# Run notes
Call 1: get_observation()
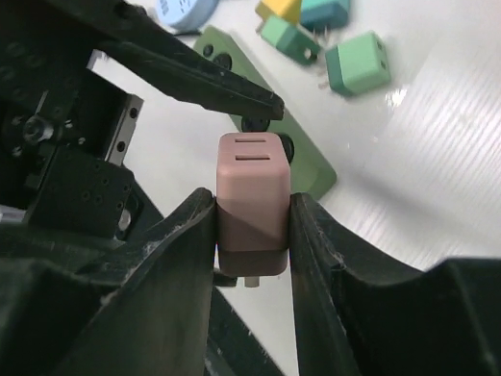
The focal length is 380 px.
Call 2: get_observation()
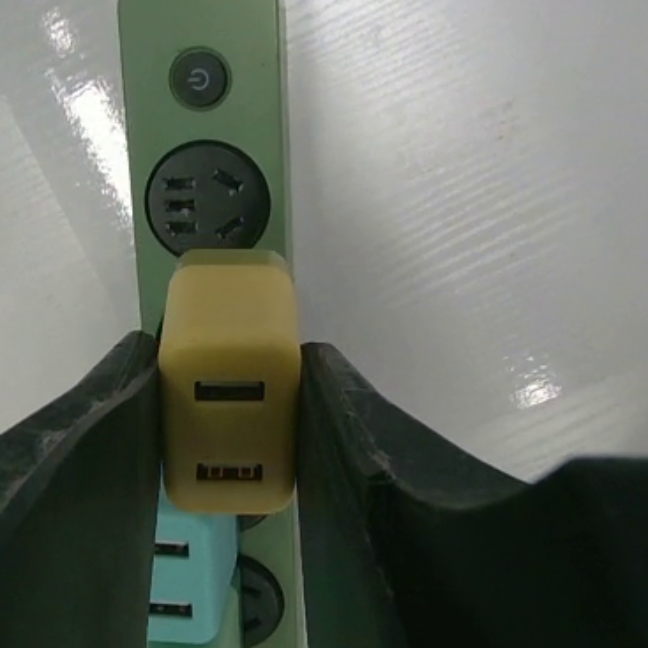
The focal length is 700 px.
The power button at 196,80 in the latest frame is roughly 0.6 in across.
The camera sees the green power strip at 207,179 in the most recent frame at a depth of 7.8 in.
